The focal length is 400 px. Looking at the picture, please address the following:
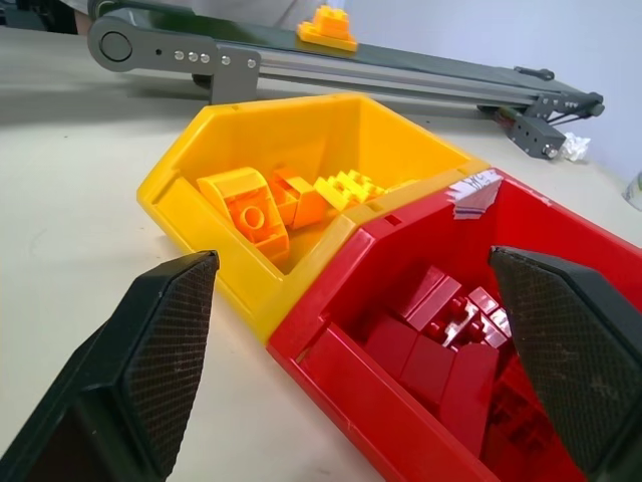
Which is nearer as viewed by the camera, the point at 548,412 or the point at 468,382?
the point at 548,412

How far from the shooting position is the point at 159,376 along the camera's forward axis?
66 mm

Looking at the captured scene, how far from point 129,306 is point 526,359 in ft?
0.270

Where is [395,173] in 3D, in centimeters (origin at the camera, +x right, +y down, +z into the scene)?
(5.7, -4.8, 28.6)

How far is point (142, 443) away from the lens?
0.062m

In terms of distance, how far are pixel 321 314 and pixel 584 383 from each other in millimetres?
94

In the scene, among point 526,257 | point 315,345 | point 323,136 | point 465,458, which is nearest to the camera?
point 526,257

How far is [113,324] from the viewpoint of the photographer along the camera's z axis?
6.5 centimetres

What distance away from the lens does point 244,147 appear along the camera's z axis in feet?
0.769

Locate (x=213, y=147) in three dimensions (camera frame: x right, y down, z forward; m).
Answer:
(-0.057, -0.051, 0.218)

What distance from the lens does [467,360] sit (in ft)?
0.578

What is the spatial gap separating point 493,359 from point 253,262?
0.116 meters

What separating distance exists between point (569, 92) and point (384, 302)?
0.628m

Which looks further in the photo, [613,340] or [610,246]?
[610,246]

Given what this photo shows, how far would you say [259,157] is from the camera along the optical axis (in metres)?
0.246

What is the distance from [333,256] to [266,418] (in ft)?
0.238

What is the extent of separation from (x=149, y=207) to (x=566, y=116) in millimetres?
694

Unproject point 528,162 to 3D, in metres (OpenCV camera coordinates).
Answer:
(0.286, -0.105, 0.533)

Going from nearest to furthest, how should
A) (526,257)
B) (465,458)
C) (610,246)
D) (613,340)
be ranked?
(613,340)
(526,257)
(465,458)
(610,246)

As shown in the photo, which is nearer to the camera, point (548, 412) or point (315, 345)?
point (548, 412)

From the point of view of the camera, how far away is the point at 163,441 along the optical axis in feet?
0.220

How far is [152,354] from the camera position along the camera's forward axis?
6.4 cm

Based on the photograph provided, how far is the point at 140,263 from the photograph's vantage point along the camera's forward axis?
0.209 metres
